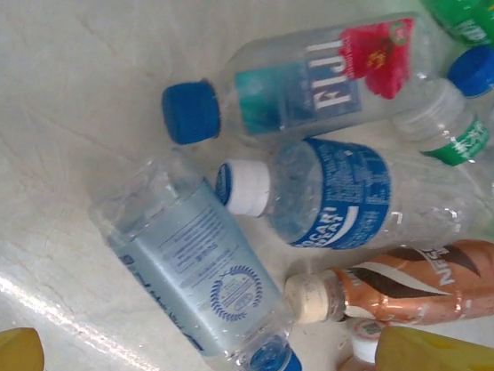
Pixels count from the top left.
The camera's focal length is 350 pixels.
Q1. Suppose the robot spins its wrist half a turn around the camera's viewing axis. Would the brown bottle at pixel (415, 285) then appear right or left of the blue-labelled bottle at pixel (327, 200)?
A1. left

Q2. In a mirror-image copy of this photo, is the brown bottle at pixel (415, 285) to the right or left of the blue-labelled bottle at pixel (327, 200)?
A2. left

Q3. Cropping away the upper part of the picture bit by bit, which of the brown bottle at pixel (415, 285) or the blue-labelled bottle at pixel (327, 200) is the last to remain?
A3. the brown bottle

Q4. If the camera image were mistakenly flipped horizontally, would the Fiji bottle at pixel (308, 80) appear to the left or right of the gripper?
A4. left

